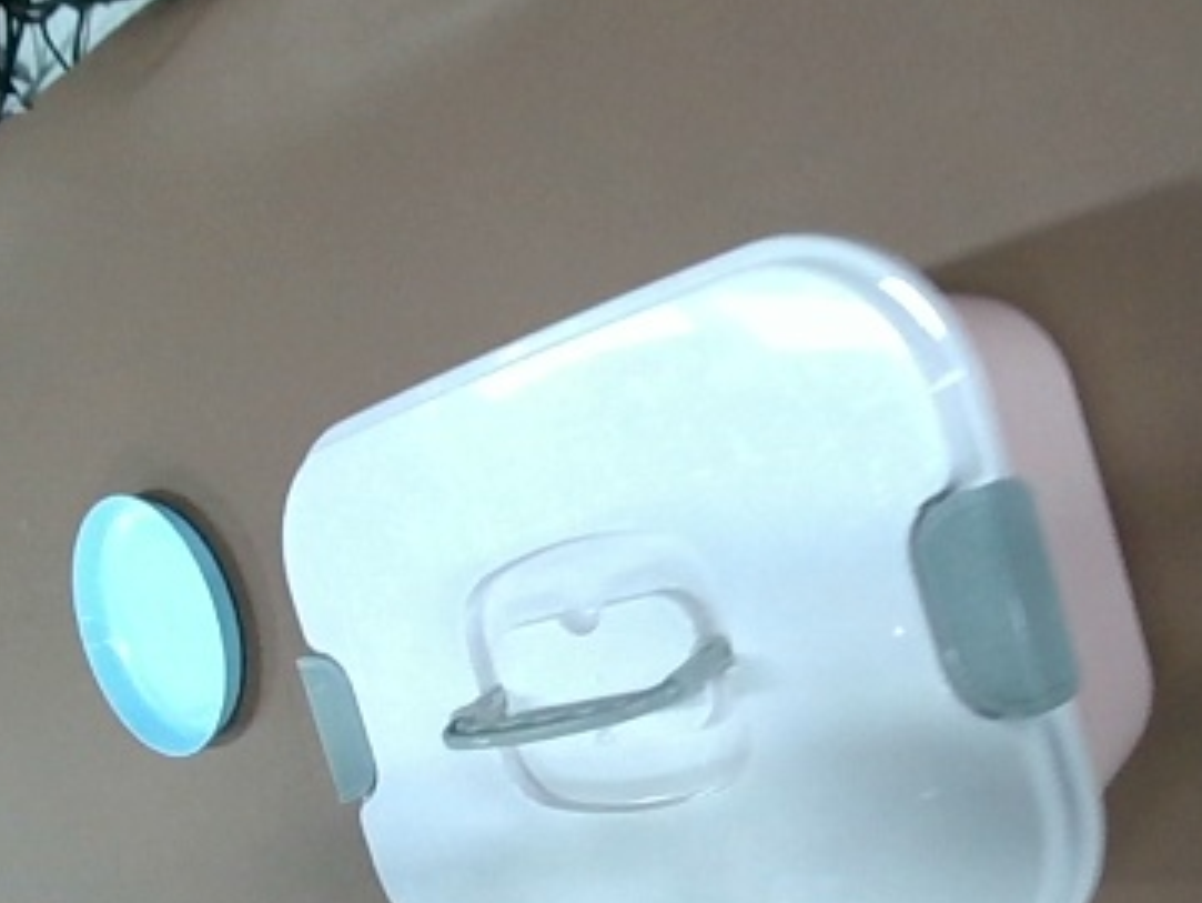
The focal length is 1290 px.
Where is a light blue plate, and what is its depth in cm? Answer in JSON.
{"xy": [148, 588], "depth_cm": 89.0}
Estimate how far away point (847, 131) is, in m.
0.525
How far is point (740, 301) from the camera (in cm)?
38.3
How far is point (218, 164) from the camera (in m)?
0.763
